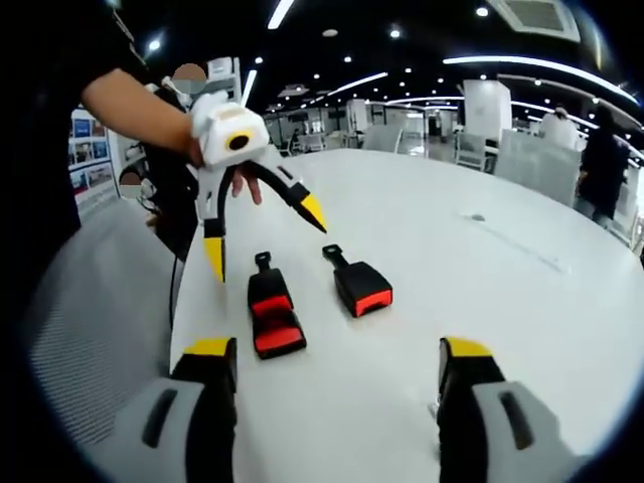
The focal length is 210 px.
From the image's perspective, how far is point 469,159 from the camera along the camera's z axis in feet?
8.021

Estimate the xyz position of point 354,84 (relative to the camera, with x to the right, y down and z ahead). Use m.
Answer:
(0.770, -4.693, 4.784)

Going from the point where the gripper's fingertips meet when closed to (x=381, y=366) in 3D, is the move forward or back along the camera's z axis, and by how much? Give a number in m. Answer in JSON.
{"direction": "forward", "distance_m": 0.046}

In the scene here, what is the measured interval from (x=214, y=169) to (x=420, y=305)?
0.280 m

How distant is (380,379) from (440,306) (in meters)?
0.118

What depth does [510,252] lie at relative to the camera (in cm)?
28.9

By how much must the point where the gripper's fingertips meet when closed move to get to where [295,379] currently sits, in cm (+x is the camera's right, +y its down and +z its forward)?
(-3.4, 6.1, 4.2)

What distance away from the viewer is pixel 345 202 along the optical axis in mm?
545

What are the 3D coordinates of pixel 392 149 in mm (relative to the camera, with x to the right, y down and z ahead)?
(461, -692, 1351)

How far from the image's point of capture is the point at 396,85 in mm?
4686

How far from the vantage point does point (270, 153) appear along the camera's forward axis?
0.757 ft

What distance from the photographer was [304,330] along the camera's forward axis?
219 mm

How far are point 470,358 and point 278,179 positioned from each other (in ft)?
0.827

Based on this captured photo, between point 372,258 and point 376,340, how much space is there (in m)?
0.149

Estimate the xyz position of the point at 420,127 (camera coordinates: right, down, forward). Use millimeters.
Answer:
(2681, -3482, 5072)

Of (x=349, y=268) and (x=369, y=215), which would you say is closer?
(x=349, y=268)

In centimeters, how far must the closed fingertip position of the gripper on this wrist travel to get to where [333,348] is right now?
8.1

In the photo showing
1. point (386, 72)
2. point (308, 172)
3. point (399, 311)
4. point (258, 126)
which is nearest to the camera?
point (258, 126)

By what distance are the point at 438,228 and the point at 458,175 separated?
0.579 metres

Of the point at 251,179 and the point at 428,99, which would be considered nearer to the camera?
the point at 251,179

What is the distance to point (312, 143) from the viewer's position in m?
5.145

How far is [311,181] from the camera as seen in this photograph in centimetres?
78.6

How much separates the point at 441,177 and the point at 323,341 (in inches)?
30.47

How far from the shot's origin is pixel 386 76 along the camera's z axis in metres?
4.272

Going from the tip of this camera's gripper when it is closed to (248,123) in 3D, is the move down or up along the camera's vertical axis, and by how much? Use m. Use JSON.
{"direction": "up", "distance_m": 0.183}

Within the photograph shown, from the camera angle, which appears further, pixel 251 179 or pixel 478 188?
pixel 478 188

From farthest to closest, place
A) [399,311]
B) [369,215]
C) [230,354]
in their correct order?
[369,215] > [399,311] > [230,354]
